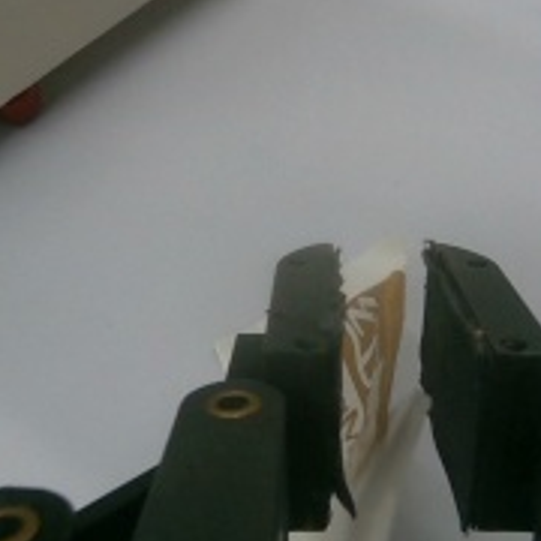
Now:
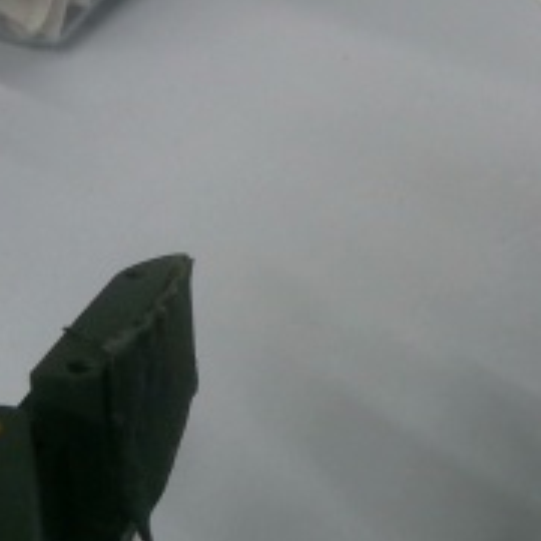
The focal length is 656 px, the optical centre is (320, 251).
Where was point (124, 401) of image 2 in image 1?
on the gripper
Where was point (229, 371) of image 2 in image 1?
out of view
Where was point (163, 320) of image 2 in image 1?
on the gripper
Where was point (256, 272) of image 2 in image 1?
out of view
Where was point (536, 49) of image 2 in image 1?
hidden
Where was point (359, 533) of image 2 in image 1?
out of view
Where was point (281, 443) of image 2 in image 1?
out of view
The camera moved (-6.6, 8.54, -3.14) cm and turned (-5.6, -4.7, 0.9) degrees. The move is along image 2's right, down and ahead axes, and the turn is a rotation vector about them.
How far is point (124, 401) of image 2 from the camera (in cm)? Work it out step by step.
Same point in image 1: it moves with the camera, so can't triangulate
Estimated depth ≈ 7.0 cm
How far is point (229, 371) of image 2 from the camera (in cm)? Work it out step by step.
Same point in image 1: out of view, so can't triangulate
Estimated depth ≈ 13.5 cm
